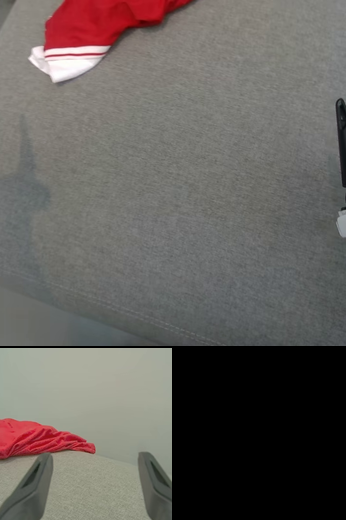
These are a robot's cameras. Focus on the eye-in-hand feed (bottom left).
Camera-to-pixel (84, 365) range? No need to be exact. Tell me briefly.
The camera is 68 cm from pixel (84, 365).
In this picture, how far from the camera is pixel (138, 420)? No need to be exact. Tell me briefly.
Close to 65 cm.
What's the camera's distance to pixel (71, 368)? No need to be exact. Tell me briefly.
I'd estimate 71 cm.
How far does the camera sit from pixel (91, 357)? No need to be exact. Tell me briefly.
The depth is 66 cm.
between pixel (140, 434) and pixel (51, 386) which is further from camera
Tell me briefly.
The more distant is pixel (51, 386).
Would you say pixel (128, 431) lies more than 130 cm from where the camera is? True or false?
False
